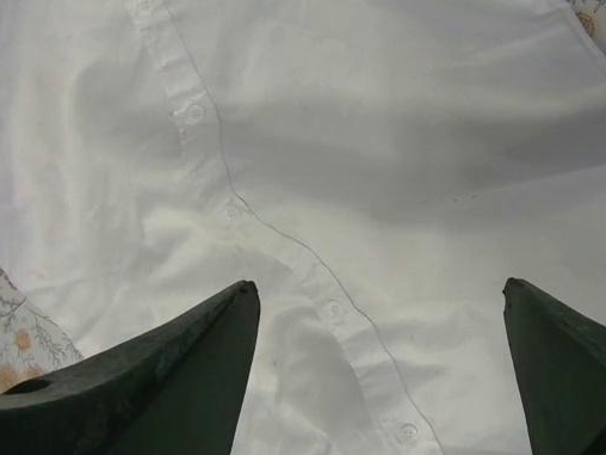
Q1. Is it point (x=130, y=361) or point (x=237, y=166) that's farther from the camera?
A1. Point (x=237, y=166)

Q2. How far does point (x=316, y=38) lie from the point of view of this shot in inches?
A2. 11.3 inches

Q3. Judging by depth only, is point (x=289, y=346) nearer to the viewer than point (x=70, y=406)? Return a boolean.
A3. False

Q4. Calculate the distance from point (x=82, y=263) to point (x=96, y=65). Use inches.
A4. 6.0 inches

